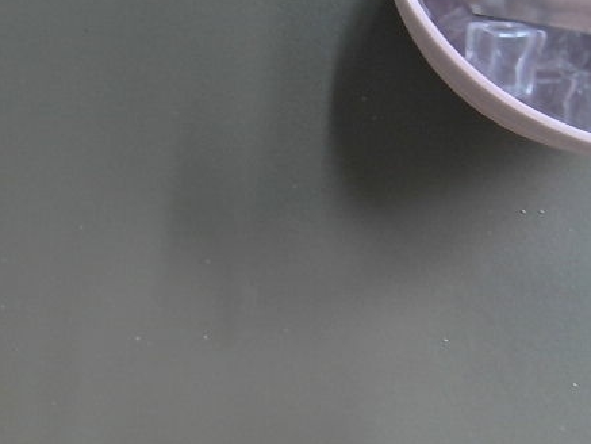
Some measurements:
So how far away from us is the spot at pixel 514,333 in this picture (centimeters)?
About 28.5 centimeters from the camera.
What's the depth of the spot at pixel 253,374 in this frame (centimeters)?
About 29.0 centimeters.
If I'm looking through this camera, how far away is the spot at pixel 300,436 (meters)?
0.286 meters or so.
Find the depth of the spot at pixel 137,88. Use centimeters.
30.7 centimeters, roughly.
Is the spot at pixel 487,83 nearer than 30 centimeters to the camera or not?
Yes
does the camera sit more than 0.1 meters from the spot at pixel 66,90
Yes
